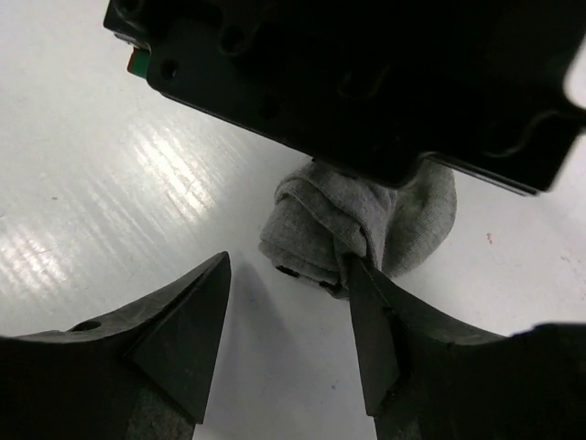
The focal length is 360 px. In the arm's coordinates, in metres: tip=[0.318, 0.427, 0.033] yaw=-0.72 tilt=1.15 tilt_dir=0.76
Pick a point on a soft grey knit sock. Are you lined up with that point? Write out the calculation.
Soft grey knit sock: pixel (330, 215)
Where the gripper would land, going straight down: (287, 262)
Error right in the picture ≈ 0.013 m
Error up in the picture ≈ 0.015 m
Picture right, in the arm's axes = (cos(yaw), sin(yaw)) = (cos(-0.72), sin(-0.72)) = (0.752, -0.659)
Picture up, in the arm's axes = (-sin(yaw), cos(yaw)) = (0.659, 0.752)
Move = error right × picture right + error up × picture up = 0.013 × (0.752, -0.659) + 0.015 × (0.659, 0.752) = (0.020, 0.003) m
Target = tip + move = (0.318, 0.427) + (0.020, 0.003) = (0.338, 0.430) m
Length of the move = √(0.020² + 0.003²) = 0.02022 m
Lined up (within 0.02 m)? 0.02022 ≥ 0.02, so no
